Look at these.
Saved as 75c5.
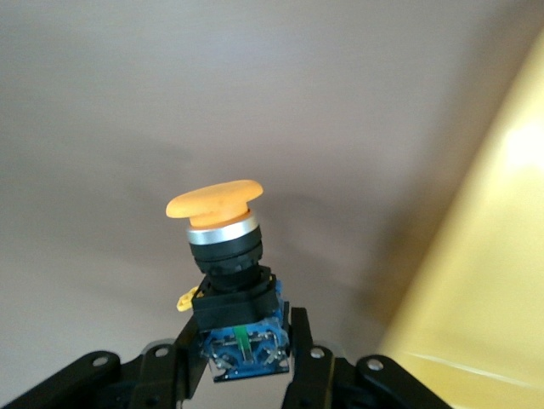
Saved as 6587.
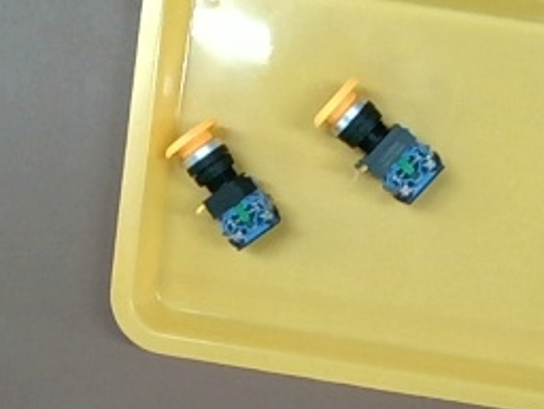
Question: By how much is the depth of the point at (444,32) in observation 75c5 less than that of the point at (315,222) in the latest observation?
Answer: 37.0 centimeters

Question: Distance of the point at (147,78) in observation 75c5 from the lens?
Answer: 18.4 centimeters

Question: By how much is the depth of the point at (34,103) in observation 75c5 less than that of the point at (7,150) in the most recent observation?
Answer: 37.4 centimeters

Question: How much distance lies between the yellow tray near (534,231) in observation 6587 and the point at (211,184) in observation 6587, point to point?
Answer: 21.1 centimeters

